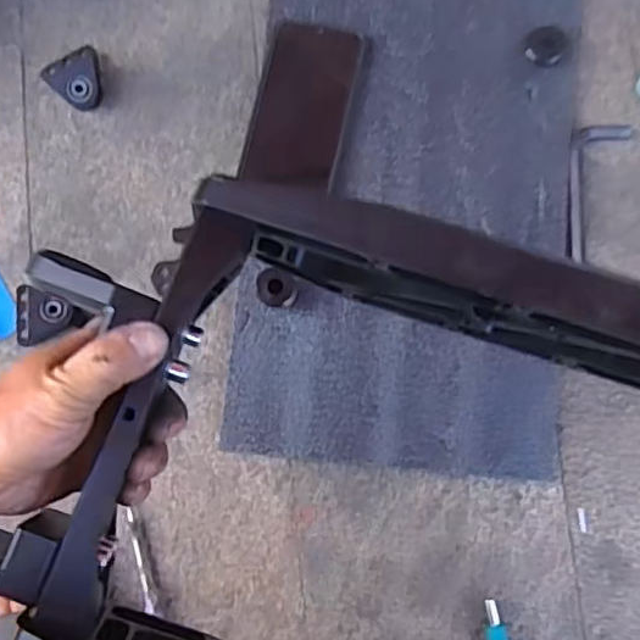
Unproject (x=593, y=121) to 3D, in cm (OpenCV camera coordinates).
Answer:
(21.1, -15.3, 57.2)

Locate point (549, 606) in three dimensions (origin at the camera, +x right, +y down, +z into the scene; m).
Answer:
(0.167, 0.209, 0.512)

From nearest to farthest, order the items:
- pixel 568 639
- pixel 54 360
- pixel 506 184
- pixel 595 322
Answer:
pixel 595 322 → pixel 54 360 → pixel 568 639 → pixel 506 184

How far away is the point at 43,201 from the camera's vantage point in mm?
592

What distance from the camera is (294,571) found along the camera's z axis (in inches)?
20.78

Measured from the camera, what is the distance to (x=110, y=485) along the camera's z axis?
12.98 inches

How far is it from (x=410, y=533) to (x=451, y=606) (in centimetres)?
6.0

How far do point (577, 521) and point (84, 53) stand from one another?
0.539m

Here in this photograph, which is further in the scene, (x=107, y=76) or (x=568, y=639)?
(x=107, y=76)

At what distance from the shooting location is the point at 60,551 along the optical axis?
319mm

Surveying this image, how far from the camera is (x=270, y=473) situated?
54.0 cm

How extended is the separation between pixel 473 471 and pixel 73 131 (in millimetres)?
423

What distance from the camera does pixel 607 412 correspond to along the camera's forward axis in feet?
1.752

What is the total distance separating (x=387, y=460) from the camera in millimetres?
537

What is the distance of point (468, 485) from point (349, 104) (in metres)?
0.309

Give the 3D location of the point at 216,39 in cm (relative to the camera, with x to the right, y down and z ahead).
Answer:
(-8.6, -23.2, 61.1)

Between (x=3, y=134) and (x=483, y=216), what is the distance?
401 mm

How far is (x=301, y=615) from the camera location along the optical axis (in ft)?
1.707

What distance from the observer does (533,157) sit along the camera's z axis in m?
0.568

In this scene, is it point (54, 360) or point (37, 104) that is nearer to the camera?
point (54, 360)

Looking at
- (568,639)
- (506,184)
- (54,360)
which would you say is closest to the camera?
(54,360)

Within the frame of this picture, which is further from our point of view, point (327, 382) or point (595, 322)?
point (327, 382)

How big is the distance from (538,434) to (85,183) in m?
0.410
